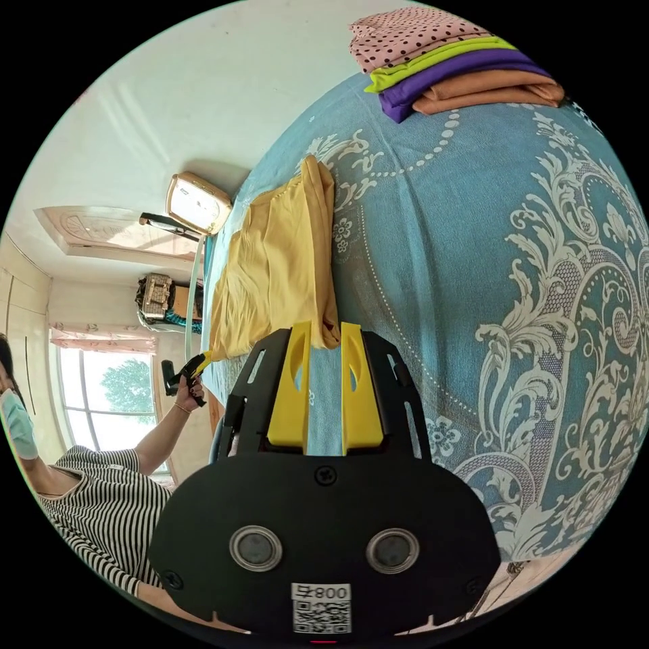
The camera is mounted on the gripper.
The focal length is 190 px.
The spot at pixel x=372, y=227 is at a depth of 7.5 inches.
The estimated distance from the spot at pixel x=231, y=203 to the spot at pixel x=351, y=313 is 35.3 inches.
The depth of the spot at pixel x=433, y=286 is 5.6 inches.
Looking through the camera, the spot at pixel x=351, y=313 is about 8.1 inches away.
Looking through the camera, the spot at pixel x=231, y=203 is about 27.8 inches away.
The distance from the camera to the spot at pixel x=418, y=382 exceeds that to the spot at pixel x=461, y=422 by 1.3 inches.
